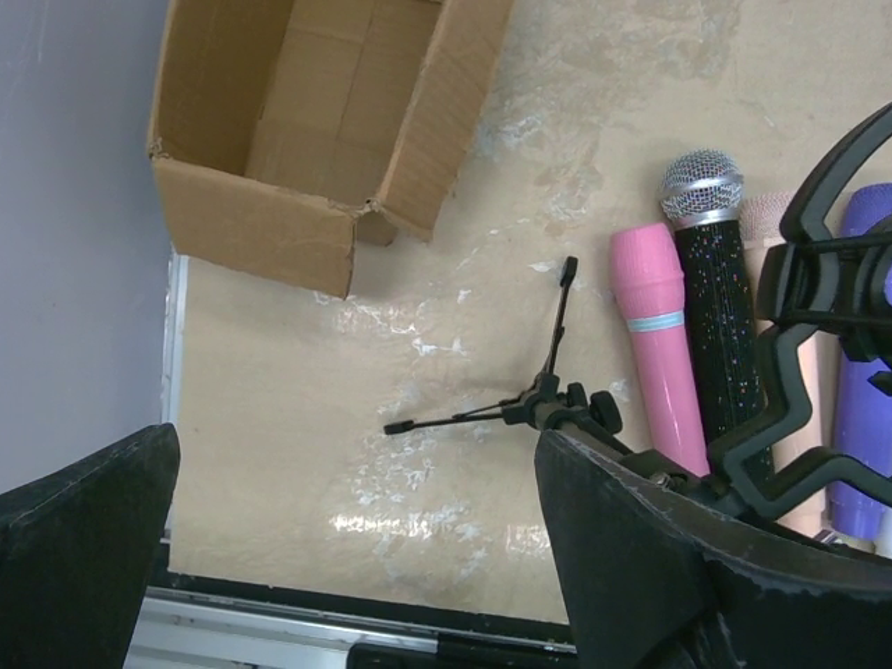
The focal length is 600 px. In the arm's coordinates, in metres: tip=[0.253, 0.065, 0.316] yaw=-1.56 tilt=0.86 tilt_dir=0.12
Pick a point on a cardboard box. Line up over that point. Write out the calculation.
Cardboard box: at (322, 94)
Where the gripper would land: (426, 374)
Offset right in the picture ≈ -0.080 m
Offset up in the picture ≈ 0.212 m
Picture right, in the arm's axes = (cos(yaw), sin(yaw)) = (cos(-1.56), sin(-1.56)) = (0.011, -1.000)
Picture up, in the arm's axes = (-sin(yaw), cos(yaw)) = (1.000, 0.011)
Move = offset right * picture right + offset up * picture up = -0.080 * (0.011, -1.000) + 0.212 * (1.000, 0.011) = (0.211, 0.082) m
Goal = tip + move = (0.253, 0.065) + (0.211, 0.082) = (0.464, 0.147) m
Length of the move = sqrt(0.211^2 + 0.082^2) = 0.226 m
Lined up before moving (within 0.02 m)? 0.226 >= 0.02, so no
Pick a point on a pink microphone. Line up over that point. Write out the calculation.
Pink microphone: at (646, 265)
Where the gripper would land: (426, 374)
Offset right in the picture ≈ 0.146 m
Offset up in the picture ≈ 0.075 m
Picture right, in the arm's axes = (cos(yaw), sin(yaw)) = (cos(-1.56), sin(-1.56)) = (0.011, -1.000)
Picture up, in the arm's axes = (-sin(yaw), cos(yaw)) = (1.000, 0.011)
Move = offset right * picture right + offset up * picture up = 0.146 * (0.011, -1.000) + 0.075 * (1.000, 0.011) = (0.077, -0.145) m
Goal = tip + move = (0.253, 0.065) + (0.077, -0.145) = (0.330, -0.080) m
Length of the move = sqrt(0.077^2 + (-0.145)^2) = 0.164 m
Lined up before moving (within 0.02 m)? 0.164 >= 0.02, so no
